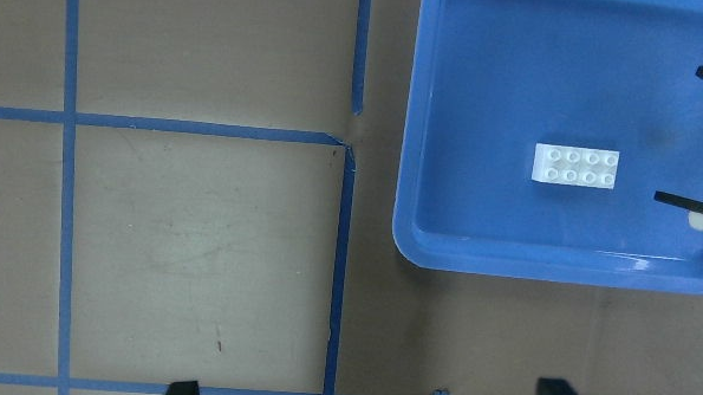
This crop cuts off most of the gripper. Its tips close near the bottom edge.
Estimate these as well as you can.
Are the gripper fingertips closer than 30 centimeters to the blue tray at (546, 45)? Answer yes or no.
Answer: no
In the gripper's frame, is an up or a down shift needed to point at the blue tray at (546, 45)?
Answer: up
